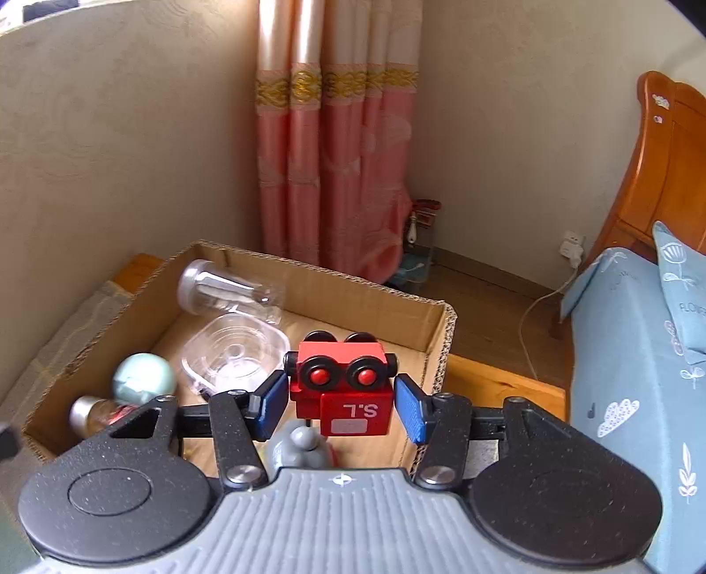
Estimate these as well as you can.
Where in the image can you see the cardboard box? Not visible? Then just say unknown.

(317, 283)

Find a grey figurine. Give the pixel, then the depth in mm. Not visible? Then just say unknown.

(300, 451), 176 mm

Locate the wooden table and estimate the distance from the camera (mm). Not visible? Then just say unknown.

(498, 384), 281 mm

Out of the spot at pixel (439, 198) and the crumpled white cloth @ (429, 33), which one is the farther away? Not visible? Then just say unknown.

unknown

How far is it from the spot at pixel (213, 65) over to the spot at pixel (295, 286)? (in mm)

Approx. 393 mm.

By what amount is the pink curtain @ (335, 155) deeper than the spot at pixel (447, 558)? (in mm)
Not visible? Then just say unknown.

Approx. 519 mm.

